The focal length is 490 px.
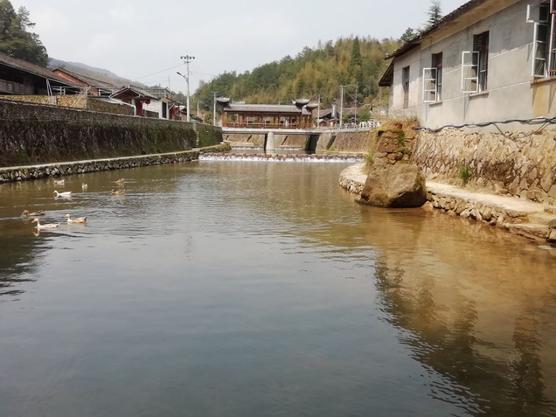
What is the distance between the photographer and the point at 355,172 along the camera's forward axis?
2248 cm

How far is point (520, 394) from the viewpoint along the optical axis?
431 cm

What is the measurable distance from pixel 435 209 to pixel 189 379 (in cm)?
1165

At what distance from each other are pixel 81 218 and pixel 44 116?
15716 millimetres

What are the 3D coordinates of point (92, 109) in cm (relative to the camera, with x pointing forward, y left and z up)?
(3616, 1364, 728)

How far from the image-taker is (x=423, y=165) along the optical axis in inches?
765

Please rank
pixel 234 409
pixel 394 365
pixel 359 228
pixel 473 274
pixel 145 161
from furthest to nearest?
pixel 145 161
pixel 359 228
pixel 473 274
pixel 394 365
pixel 234 409

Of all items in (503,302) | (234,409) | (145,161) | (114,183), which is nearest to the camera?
(234,409)

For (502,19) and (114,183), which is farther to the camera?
(114,183)

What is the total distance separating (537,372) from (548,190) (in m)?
7.87

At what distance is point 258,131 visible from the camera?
65.8 metres

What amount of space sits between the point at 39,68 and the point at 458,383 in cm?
4732

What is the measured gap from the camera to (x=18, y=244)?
31.9 feet

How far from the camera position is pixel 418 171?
1465 centimetres

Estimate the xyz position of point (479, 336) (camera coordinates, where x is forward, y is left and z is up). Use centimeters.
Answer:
(557, -229, -145)

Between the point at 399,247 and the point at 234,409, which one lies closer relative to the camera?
the point at 234,409

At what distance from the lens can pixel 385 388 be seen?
443 centimetres

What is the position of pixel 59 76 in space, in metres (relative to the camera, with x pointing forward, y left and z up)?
(51.06, 22.70, 13.72)

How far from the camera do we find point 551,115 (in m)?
11.6

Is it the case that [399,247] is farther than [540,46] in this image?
No

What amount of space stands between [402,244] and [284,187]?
39.2 feet

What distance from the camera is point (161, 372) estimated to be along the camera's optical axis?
465cm

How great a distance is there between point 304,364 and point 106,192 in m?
15.2
